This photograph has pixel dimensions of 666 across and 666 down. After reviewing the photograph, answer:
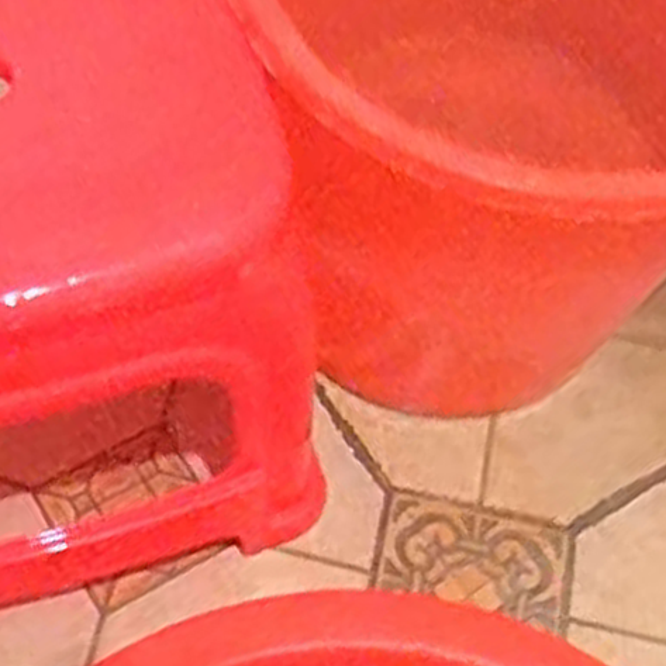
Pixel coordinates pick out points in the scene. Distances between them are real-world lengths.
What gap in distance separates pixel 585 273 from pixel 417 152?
0.24 meters

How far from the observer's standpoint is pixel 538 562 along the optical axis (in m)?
0.71

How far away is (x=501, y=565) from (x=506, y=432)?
0.09m

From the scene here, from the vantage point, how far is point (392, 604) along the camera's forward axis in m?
0.55

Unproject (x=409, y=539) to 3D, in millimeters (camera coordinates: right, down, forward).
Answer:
(47, 130, 704)

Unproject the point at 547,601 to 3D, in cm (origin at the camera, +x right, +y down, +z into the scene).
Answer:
(13.0, 16.5, 69.5)

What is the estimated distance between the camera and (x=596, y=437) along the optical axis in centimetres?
75.7

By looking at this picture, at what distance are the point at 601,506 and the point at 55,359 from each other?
0.40m

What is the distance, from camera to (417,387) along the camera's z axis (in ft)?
2.47

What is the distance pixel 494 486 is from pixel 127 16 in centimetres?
37.5

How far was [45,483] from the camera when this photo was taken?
2.261ft

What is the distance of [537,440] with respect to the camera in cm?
75.0

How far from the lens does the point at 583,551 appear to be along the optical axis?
28.13 inches

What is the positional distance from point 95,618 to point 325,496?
16.2 cm

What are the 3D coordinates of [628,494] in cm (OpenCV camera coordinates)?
(18.9, 10.5, 74.1)

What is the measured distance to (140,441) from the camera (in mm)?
701

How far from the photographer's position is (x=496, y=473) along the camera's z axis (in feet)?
2.41

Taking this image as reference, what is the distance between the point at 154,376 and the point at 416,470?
0.893ft
